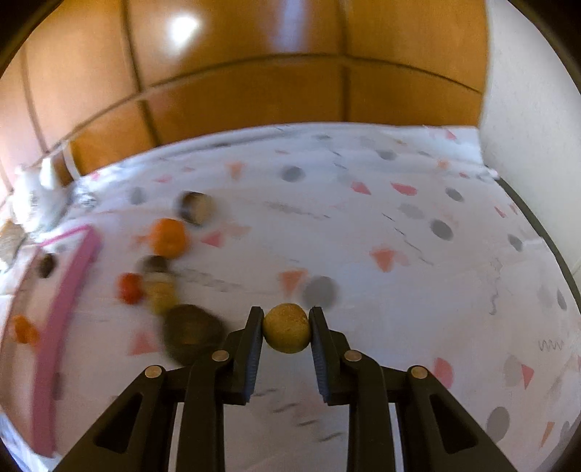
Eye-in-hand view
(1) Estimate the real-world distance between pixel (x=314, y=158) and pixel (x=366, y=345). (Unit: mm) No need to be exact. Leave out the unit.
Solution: 232
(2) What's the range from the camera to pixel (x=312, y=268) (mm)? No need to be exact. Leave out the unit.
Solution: 188
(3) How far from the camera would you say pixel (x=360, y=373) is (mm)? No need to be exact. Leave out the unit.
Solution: 68
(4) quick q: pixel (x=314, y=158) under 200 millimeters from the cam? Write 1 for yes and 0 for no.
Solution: 0
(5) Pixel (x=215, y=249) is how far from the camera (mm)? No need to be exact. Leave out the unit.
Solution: 213
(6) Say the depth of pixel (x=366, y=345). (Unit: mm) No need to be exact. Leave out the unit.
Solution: 139
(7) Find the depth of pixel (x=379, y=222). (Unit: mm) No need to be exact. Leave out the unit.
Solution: 219
